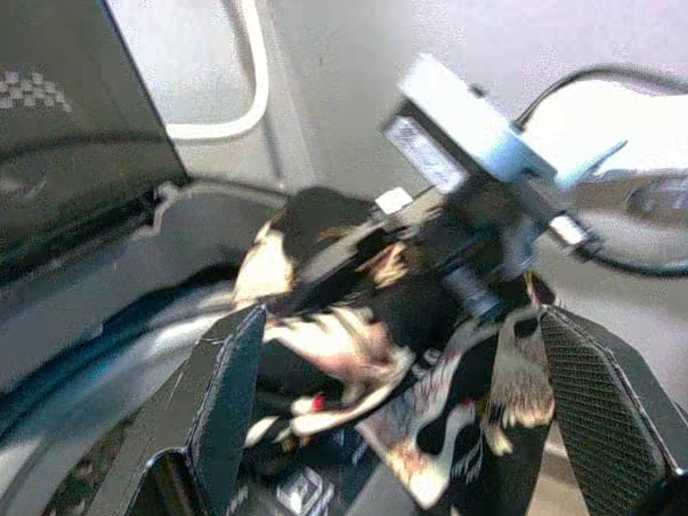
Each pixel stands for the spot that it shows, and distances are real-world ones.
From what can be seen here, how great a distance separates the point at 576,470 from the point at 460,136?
0.393 feet

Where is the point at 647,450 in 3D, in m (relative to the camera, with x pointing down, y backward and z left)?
(0.029, -0.069, -0.046)

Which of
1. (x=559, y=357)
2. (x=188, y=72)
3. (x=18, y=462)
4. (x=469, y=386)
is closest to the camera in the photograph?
(x=559, y=357)

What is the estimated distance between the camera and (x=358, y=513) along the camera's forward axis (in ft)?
0.705

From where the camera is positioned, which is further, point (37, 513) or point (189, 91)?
point (189, 91)

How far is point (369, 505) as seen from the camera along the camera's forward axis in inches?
8.64

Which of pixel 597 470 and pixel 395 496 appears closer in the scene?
pixel 597 470

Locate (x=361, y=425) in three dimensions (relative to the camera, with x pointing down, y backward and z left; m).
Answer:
(0.088, -0.242, -0.009)

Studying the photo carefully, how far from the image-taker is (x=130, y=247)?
1.540 ft

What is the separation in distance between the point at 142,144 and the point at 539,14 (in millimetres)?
493

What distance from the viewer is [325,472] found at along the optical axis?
0.223 meters

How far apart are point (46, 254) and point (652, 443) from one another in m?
0.489

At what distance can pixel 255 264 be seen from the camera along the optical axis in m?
0.413

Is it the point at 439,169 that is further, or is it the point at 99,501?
the point at 439,169

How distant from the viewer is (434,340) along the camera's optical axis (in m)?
0.261

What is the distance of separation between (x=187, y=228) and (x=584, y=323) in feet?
1.498

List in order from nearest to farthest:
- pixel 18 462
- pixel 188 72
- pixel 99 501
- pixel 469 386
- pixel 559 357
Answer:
pixel 99 501, pixel 559 357, pixel 469 386, pixel 18 462, pixel 188 72

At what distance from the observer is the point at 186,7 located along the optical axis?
65.1 cm

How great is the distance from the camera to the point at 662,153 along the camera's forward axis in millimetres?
198

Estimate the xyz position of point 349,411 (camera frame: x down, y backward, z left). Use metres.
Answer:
(0.074, -0.221, -0.003)

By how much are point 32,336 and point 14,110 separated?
203 mm

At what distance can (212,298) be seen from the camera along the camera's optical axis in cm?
53.8

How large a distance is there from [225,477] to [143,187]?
1.558ft
